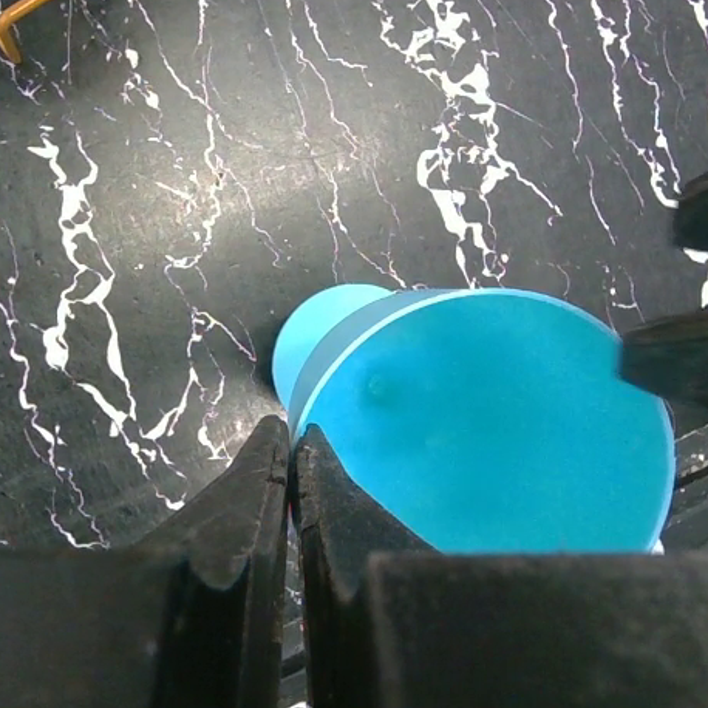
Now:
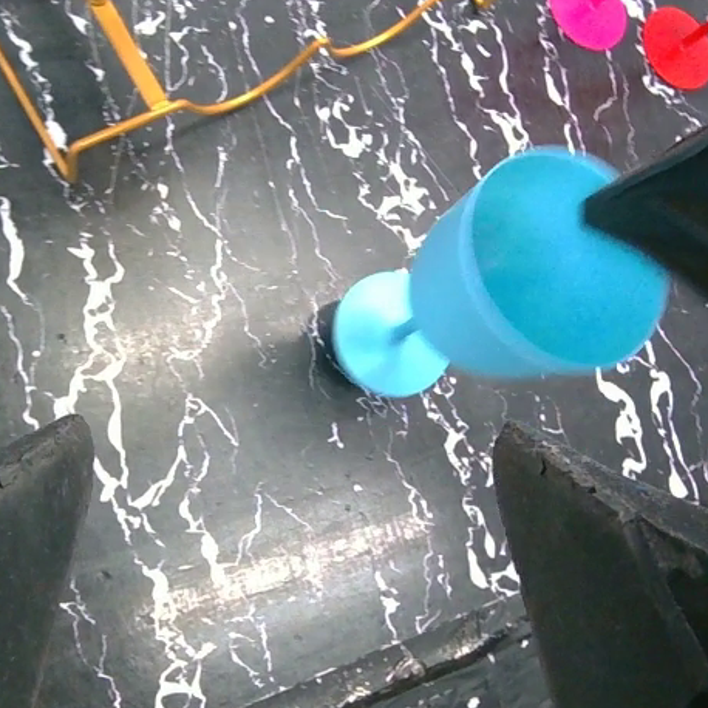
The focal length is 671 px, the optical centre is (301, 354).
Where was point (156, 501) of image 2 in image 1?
[171, 431]
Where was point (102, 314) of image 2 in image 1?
[81, 225]
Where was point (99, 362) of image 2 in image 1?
[86, 282]
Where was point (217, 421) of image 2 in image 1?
[229, 335]
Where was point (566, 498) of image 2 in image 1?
on the gripper
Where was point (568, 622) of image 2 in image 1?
on the gripper
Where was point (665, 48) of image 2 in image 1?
out of view
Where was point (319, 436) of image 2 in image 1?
hidden
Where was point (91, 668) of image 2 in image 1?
hidden
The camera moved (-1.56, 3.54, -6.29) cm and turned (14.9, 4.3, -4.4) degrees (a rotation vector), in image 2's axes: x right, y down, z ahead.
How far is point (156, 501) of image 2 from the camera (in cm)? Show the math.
In image 1: (171, 431)
Lens distortion: small
With the camera's turn undone = (171, 431) rotated by (-14.9, -4.3, 4.4) degrees = (94, 607)
Shift in y = 607 - 501 = 106 px
Pixels from centre = 607 - 354 = 253 px
Depth = (focal length × move down - pixels from centre × move ahead) / shift = (671 × 3.54 - 253 × (-6.29)) / 106 = (2375.34 - (-1591.37)) / 106 = 3966.71 / 106 = 37.4 cm
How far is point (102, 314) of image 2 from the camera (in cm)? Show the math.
In image 1: (81, 225)
Lens distortion: small
With the camera's turn undone = (81, 225) rotated by (-14.9, -4.3, 4.4) degrees = (32, 381)
Shift in x = 32 - 102 = -70 px
Pixels from centre = 32 - 301 = -269 px
Depth = (focal length × move right - pixels from centre × move ahead) / shift = (671 × (-1.56) - (-269) × (-6.29)) / (-70) = (-1046.76 - 1692.01) / (-70) = -2738.77 / (-70) = 39.1 cm
